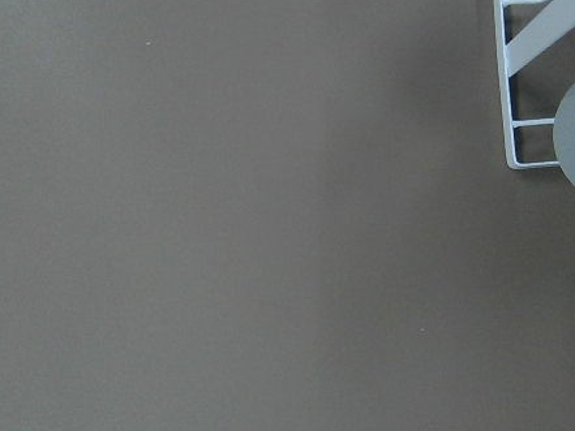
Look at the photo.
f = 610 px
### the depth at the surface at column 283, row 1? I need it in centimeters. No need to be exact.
approx. 40 centimetres

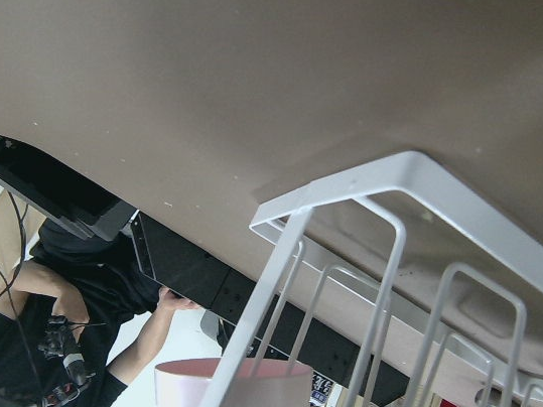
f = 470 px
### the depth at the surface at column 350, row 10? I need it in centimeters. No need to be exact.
approx. 11 centimetres

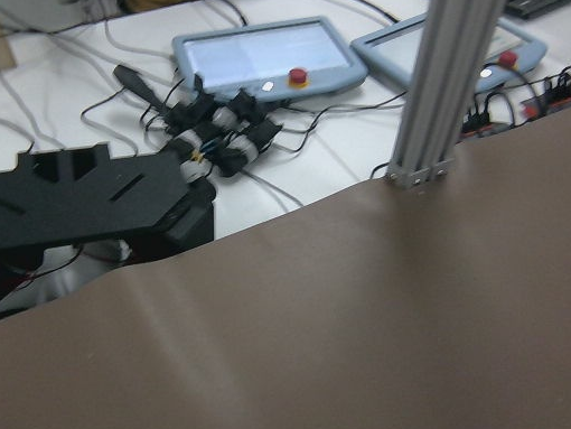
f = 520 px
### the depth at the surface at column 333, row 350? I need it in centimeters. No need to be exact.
approx. 43 centimetres

